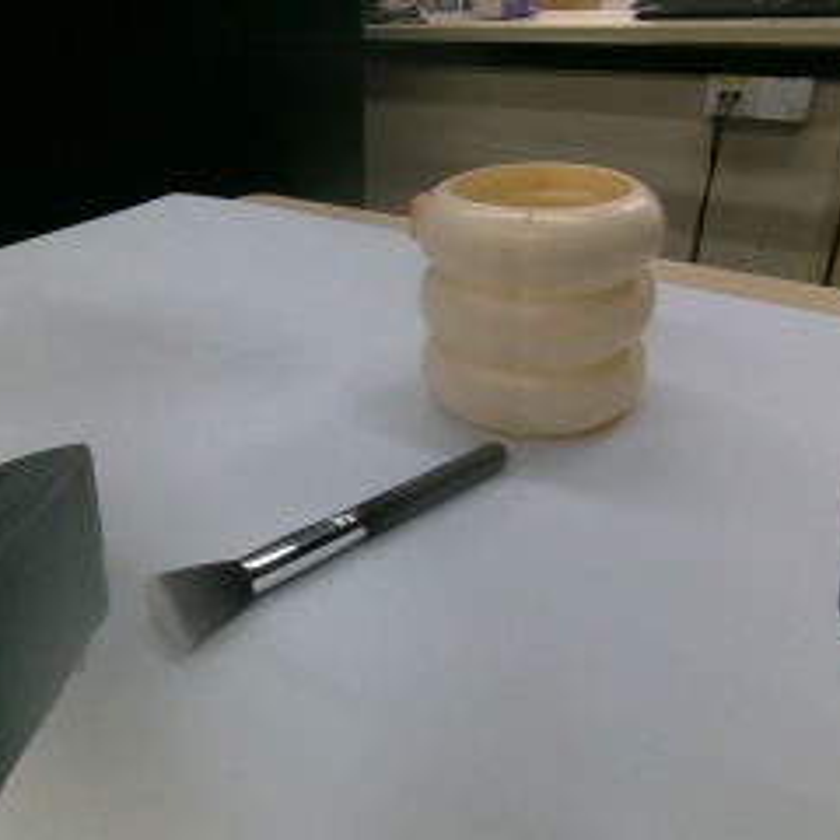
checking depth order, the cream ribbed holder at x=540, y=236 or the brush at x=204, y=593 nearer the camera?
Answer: The brush is nearer.
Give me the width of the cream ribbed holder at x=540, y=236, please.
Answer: Just about 9.6 cm.
